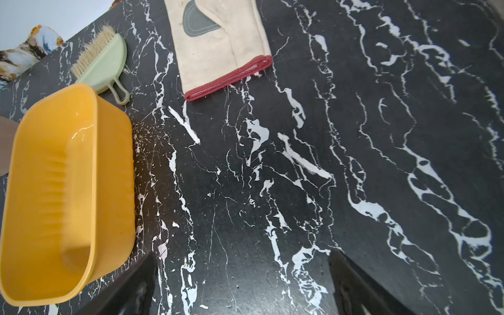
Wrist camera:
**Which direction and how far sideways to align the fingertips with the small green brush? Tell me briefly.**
My estimate is 10.8 in left.

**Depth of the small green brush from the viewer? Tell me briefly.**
It's about 12.8 in away.

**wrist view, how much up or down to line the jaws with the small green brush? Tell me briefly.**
Looks like 3.2 in up.

